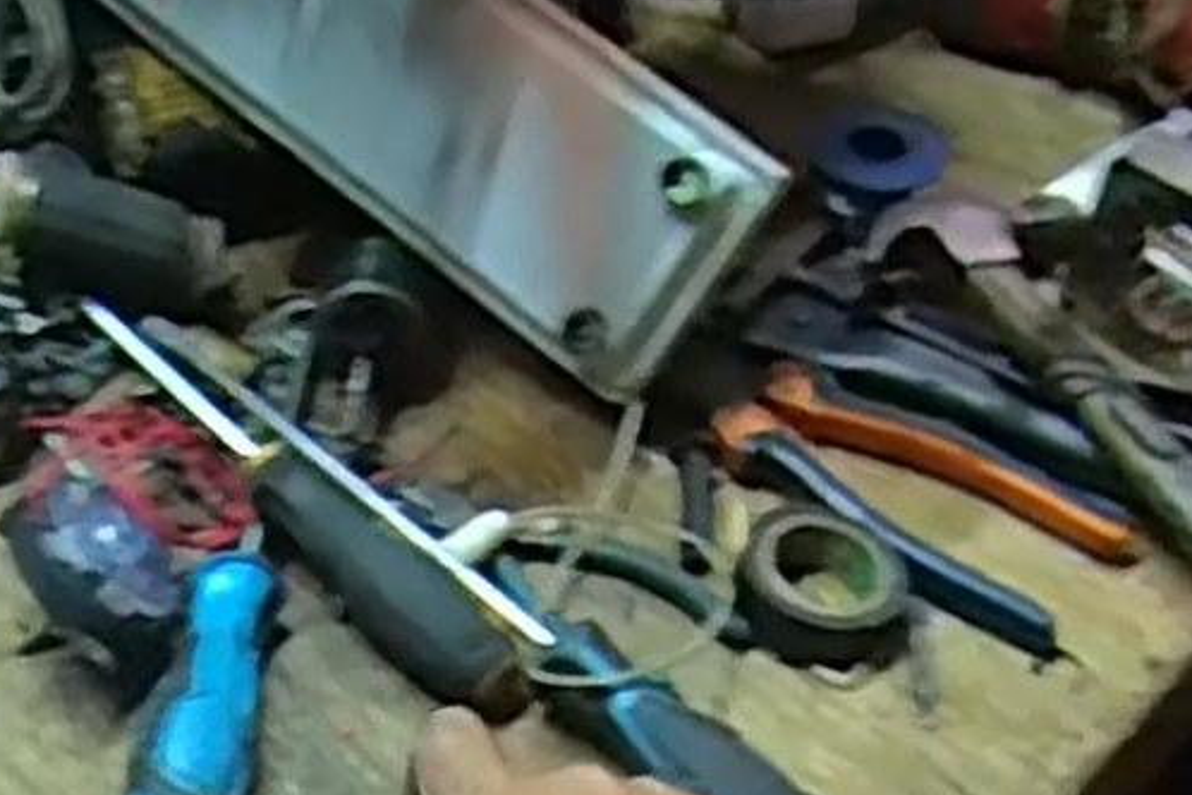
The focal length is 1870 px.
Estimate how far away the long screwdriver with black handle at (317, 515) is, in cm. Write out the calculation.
Edge pixels: (84, 318), (522, 671)
Physical size ~ 18.2 cm
Size in the image = sqrt((522 - 84)**2 + (671 - 318)**2) = 563 px
Depth = focal length * physical size / size in the image = 1870 * 18.2 / 563 = 60.5 cm
